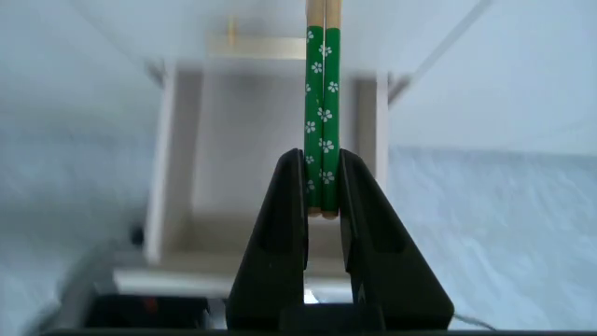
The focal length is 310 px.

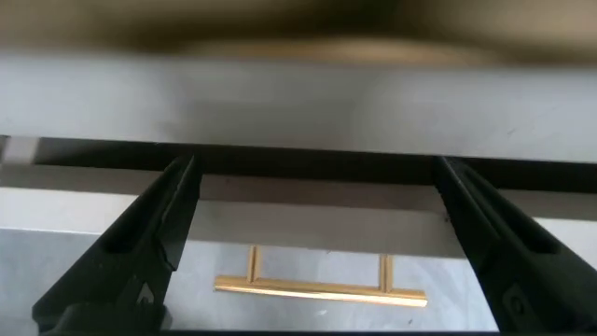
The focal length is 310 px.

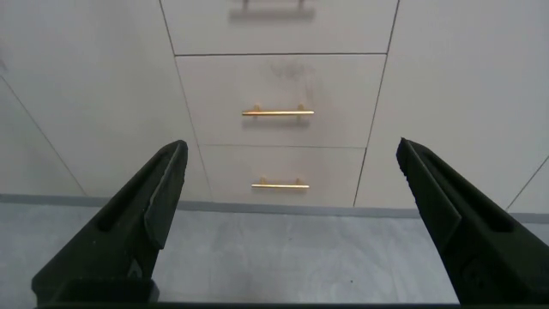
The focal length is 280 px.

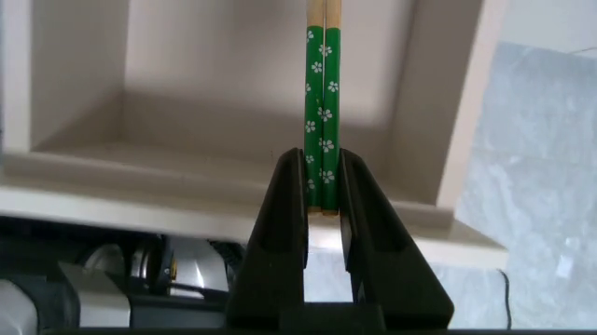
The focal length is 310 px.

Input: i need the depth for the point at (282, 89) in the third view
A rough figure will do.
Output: 0.56 meters
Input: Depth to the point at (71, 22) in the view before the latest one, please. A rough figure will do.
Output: 0.51 meters
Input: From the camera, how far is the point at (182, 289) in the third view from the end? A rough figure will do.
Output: 0.63 meters
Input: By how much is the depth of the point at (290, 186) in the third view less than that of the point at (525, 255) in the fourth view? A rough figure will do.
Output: 0.19 meters
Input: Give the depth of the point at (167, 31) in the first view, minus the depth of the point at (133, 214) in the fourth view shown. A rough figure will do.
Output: 0.08 meters
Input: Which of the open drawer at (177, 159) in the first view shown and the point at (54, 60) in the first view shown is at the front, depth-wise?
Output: the point at (54, 60) in the first view shown
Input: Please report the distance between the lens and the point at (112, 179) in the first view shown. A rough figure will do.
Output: 0.96 meters
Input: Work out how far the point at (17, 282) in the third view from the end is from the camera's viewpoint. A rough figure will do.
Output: 0.66 meters
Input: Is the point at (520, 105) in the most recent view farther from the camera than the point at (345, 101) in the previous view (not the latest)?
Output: yes
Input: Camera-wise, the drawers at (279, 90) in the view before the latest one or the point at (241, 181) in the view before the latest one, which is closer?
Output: the drawers at (279, 90) in the view before the latest one
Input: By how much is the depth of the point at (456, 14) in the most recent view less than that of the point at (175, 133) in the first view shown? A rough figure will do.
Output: 0.23 meters
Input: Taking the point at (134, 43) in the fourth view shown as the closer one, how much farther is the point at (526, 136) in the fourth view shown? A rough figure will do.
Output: 0.42 meters
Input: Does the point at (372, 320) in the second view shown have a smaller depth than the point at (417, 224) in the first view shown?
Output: yes
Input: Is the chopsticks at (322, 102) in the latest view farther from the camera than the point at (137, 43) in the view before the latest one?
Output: no
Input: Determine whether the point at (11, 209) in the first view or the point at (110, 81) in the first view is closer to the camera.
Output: the point at (110, 81) in the first view
